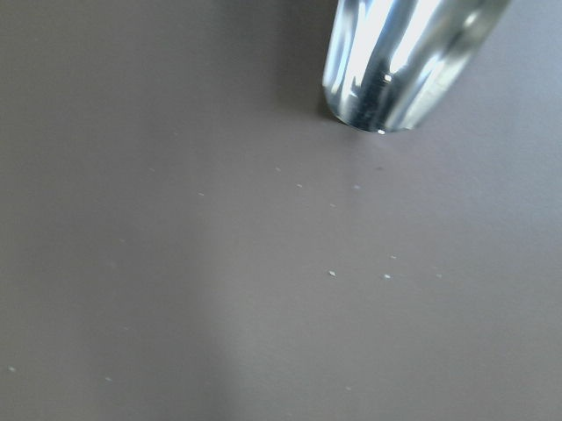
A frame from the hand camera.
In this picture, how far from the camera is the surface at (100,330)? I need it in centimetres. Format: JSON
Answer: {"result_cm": 28.1}
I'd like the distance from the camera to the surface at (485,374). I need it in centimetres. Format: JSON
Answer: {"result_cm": 30.4}
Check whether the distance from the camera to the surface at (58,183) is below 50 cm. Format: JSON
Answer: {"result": true}
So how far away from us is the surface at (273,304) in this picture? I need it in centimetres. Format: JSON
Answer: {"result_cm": 28.7}
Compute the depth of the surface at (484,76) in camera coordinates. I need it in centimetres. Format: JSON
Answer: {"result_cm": 28.0}
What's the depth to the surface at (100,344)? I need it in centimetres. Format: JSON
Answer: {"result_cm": 28.2}
